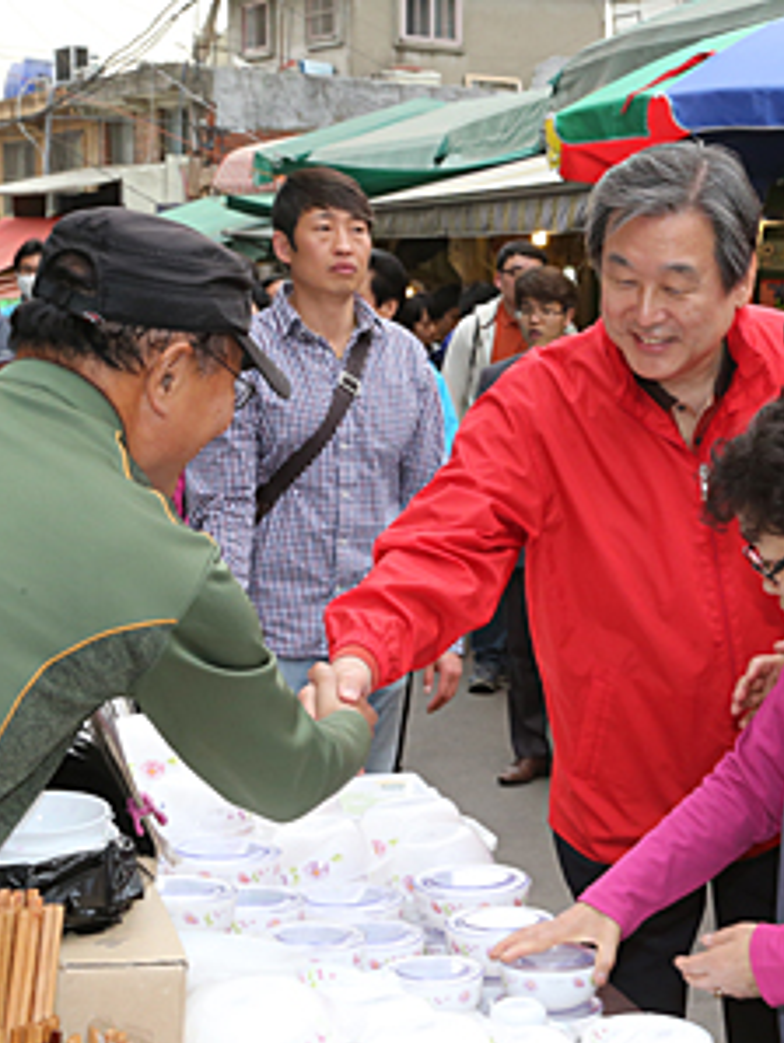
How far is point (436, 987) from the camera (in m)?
2.072
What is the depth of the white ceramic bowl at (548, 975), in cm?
211.7
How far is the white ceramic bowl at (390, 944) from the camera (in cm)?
227.4
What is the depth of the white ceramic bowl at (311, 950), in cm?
220.7
